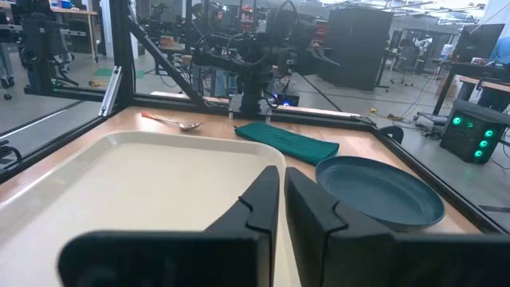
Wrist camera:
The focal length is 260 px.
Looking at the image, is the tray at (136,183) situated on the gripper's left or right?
left
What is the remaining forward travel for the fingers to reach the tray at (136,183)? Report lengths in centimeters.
26.2
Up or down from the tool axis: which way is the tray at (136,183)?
down
